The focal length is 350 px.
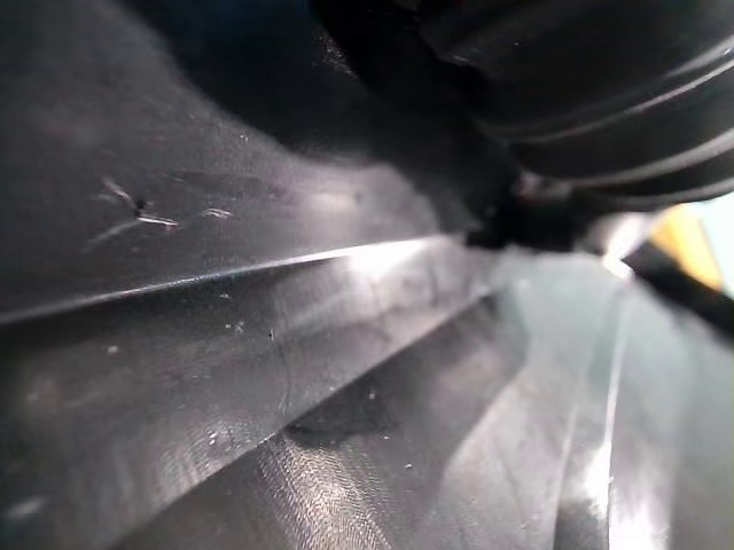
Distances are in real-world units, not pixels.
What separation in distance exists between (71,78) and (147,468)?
0.045 metres

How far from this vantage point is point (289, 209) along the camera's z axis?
68 mm

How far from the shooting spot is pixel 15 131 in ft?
0.122

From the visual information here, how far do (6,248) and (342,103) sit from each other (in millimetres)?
47

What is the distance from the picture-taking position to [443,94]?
6.0cm

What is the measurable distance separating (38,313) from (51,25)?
3.2cm

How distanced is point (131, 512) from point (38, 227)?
35mm

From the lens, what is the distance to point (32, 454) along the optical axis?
38 millimetres

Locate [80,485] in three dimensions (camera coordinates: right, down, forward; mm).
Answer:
(-33, 22, 38)

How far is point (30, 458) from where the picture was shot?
0.122ft

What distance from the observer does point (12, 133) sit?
0.037 meters

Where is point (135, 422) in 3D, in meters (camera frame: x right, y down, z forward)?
(-0.030, 0.017, 0.043)

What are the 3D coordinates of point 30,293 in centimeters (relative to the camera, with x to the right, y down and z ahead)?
(-4.2, 0.1, 4.2)

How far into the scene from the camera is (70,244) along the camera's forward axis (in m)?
0.044

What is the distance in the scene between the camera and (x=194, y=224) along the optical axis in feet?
0.181

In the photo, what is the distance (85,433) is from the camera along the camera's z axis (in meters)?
0.040

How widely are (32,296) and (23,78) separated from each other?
0.080 feet
